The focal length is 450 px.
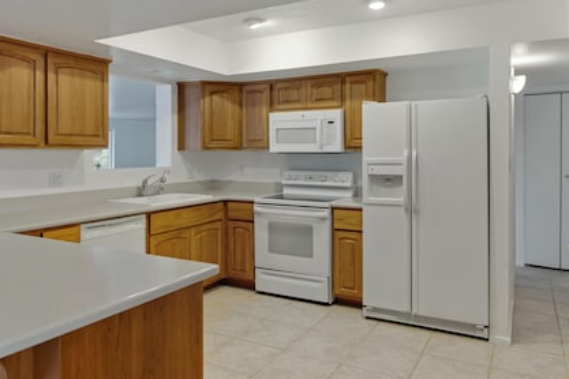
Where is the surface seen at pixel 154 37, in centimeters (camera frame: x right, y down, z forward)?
(-101, -119, 336)

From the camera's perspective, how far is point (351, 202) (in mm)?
3878

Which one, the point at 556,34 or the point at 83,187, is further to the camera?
the point at 83,187

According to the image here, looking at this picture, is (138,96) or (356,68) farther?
(138,96)

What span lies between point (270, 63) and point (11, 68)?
206 cm

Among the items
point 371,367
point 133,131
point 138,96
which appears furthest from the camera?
point 133,131

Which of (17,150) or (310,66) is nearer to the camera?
(17,150)

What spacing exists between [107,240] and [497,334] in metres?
2.77

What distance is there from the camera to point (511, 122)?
312 centimetres

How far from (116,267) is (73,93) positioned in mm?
2197

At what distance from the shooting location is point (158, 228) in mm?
3549

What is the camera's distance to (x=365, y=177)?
352 centimetres

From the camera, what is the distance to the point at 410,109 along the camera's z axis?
10.9 ft

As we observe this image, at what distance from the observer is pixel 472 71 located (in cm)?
385

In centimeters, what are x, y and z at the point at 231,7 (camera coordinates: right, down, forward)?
(-28, -96, 228)

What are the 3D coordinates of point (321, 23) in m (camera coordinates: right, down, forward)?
(0.30, -1.36, 3.58)

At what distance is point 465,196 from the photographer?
3184 millimetres

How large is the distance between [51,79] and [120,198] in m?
1.25

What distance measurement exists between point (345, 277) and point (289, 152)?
123 centimetres

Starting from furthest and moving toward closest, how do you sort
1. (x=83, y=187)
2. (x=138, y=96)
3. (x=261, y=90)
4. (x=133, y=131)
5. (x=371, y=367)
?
1. (x=133, y=131)
2. (x=138, y=96)
3. (x=261, y=90)
4. (x=83, y=187)
5. (x=371, y=367)

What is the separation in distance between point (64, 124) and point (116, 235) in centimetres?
87

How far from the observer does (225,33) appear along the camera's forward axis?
3825mm

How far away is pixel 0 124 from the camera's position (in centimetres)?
271
